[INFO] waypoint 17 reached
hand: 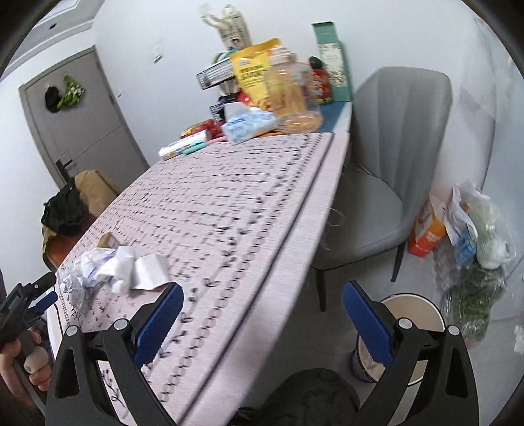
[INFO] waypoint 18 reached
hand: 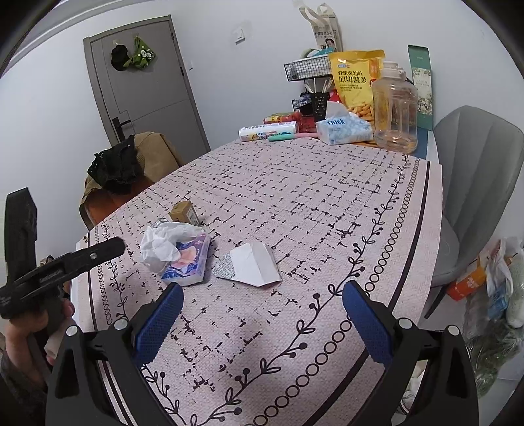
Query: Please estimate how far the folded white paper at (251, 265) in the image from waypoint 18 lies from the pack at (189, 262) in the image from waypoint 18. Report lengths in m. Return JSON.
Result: {"answer_m": 0.079}
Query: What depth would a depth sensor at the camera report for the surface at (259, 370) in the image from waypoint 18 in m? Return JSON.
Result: {"answer_m": 0.132}
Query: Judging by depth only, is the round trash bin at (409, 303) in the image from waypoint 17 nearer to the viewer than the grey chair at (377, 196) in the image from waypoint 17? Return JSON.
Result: {"answer": true}
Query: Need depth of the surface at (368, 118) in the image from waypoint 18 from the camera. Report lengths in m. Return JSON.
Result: {"answer_m": 0.514}
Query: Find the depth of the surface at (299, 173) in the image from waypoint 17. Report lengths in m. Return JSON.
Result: {"answer_m": 0.313}
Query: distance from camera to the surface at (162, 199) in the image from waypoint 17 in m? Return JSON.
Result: {"answer_m": 0.407}
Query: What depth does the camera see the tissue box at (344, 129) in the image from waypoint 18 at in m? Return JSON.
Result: {"answer_m": 0.440}
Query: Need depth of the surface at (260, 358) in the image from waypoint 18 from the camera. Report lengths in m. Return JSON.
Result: {"answer_m": 0.140}
